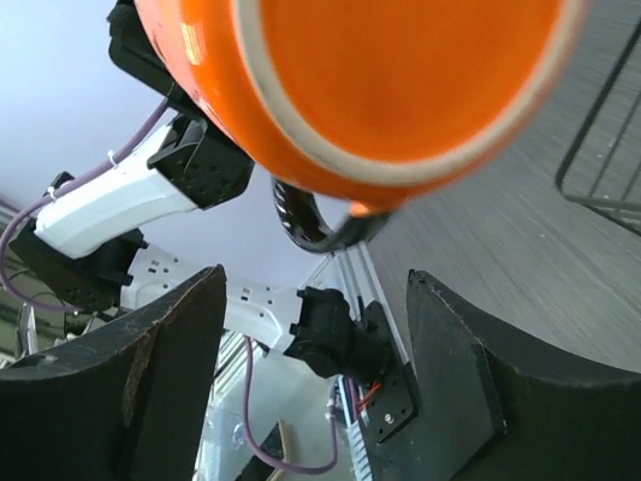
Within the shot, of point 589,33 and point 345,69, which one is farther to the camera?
point 589,33

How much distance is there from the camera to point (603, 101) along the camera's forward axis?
1.238 feet

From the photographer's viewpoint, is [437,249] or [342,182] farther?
[437,249]

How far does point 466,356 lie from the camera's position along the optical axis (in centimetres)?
8.7

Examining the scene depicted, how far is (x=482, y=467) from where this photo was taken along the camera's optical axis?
0.258ft

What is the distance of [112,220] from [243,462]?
54.5cm

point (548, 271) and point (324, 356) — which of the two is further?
point (324, 356)

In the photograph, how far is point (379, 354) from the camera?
59.9 centimetres

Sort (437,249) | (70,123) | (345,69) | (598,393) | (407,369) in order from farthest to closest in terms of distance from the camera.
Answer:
1. (70,123)
2. (437,249)
3. (407,369)
4. (345,69)
5. (598,393)

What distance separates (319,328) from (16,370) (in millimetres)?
491

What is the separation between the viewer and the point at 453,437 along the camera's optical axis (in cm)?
9.5

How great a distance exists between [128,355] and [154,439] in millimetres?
21

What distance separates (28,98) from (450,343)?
0.770m

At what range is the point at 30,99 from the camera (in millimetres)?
677

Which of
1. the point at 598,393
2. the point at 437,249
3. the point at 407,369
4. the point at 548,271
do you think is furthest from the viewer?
the point at 437,249

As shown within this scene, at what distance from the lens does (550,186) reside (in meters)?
0.529

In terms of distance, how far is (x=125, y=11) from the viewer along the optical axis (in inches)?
10.14

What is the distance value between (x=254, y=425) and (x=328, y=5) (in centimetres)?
84.8

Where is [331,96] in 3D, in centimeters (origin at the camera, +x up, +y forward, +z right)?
(2.5, 8.2, 0.2)

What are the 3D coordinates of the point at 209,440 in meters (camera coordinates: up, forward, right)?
(-0.395, 0.944, -0.219)

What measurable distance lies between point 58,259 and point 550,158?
545 millimetres

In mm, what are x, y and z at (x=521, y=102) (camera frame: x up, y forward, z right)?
(29, 96, 42)

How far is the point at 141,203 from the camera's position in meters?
0.392
